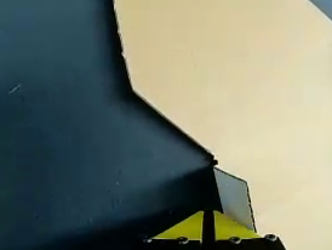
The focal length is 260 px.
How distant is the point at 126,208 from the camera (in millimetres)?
107

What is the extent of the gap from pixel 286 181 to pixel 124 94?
0.11m

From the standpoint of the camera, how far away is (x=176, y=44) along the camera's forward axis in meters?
0.14

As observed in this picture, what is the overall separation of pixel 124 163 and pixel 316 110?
15.9 centimetres

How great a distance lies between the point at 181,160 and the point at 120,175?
1.22 inches

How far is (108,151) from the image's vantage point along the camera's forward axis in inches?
4.33

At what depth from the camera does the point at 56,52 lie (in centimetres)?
10.9

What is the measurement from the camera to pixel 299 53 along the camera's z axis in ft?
0.62

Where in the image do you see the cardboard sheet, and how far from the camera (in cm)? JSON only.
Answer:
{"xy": [245, 66], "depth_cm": 15.5}

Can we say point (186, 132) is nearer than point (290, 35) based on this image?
Yes

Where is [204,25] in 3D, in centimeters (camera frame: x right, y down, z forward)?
(2.2, -6.1, 14.8)

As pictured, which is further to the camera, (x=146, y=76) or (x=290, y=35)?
(x=290, y=35)

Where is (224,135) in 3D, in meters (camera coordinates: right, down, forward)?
(0.031, 0.006, 0.135)

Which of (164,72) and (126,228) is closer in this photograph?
(126,228)

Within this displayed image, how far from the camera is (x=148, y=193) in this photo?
113 mm

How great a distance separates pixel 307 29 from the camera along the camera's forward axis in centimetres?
20.8

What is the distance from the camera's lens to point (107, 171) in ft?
0.35
